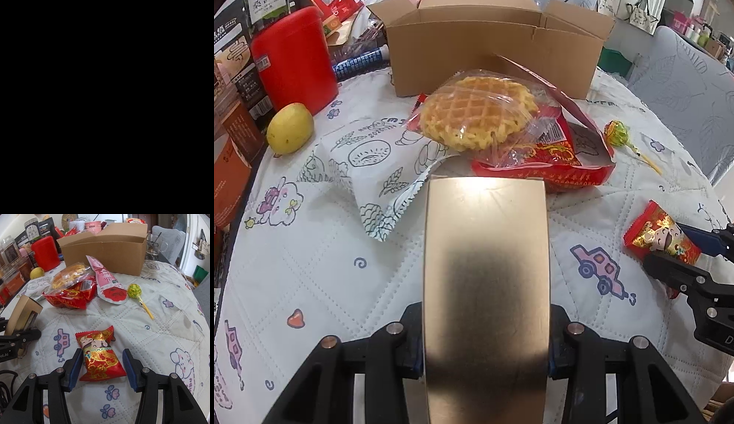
How far away does the white printed packet located at column 373, row 171 sit from the point where this was shot?
The camera is 11.7 centimeters from the white printed packet located at column 373, row 171.
Out of the open cardboard box located at column 495, row 41 and the waffle pack located at column 480, row 113, which is closer in?
That would be the waffle pack.
The gold box located at column 485, row 293 is how far from the camera?
About 7.0 centimeters from the camera.
